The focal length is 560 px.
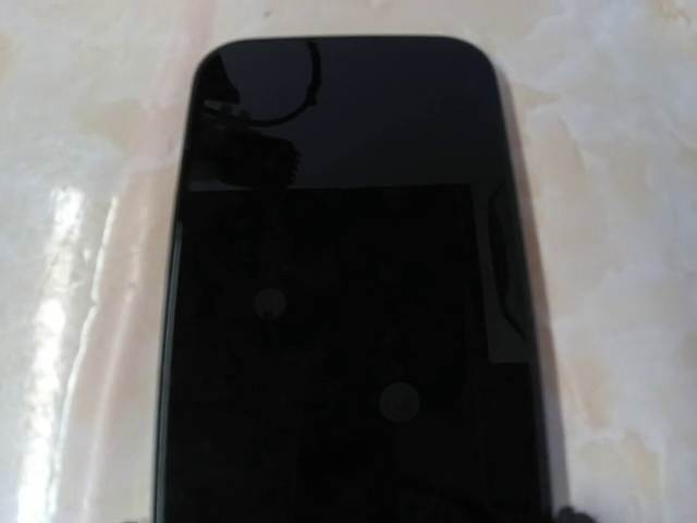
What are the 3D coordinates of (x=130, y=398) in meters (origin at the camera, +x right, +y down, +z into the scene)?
(-0.044, 0.028, 0.108)

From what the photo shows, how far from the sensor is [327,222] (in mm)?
111

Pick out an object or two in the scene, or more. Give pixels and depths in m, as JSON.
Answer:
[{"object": "glossy black slab phone", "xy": [349, 328], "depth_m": 0.103}]

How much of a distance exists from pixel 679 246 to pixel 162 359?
0.11m

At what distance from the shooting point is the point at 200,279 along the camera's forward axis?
0.353 ft

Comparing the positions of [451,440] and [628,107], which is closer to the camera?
[451,440]

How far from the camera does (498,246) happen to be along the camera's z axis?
0.11 meters

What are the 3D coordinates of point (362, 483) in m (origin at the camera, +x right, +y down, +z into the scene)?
(0.003, 0.039, 0.093)

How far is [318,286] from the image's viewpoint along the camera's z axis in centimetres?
10.6

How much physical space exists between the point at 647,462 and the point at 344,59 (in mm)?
111

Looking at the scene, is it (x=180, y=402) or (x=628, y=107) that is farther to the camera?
(x=628, y=107)

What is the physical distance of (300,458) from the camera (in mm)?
95

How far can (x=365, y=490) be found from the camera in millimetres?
93

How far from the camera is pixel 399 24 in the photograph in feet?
0.45

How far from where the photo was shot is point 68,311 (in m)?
0.12

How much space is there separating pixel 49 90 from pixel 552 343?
0.458 feet

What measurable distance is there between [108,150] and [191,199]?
0.03 meters
